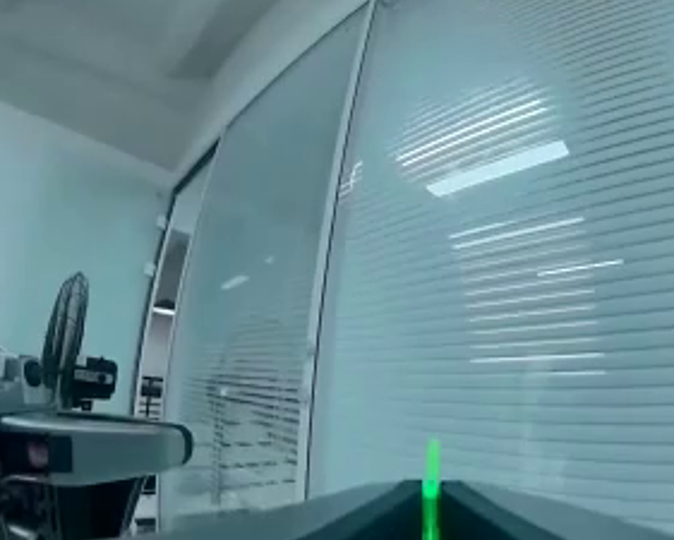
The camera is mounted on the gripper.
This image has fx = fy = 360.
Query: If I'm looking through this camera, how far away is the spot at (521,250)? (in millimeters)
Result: 480 mm
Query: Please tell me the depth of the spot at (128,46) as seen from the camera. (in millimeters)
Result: 2522 mm
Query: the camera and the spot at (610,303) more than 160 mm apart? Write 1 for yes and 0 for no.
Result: 1
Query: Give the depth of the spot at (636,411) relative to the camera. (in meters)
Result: 0.301 m
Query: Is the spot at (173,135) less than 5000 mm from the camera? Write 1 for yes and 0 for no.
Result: 1
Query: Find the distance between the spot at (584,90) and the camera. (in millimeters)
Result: 467 mm
